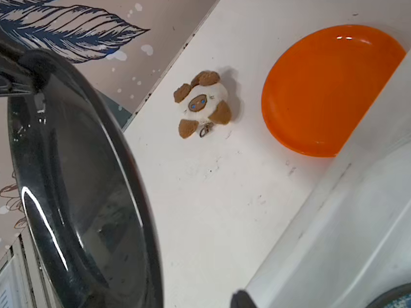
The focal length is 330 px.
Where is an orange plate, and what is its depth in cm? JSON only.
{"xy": [327, 90], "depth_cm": 36.9}
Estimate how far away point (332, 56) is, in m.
0.38
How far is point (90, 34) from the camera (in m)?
0.56
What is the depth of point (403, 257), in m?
0.27
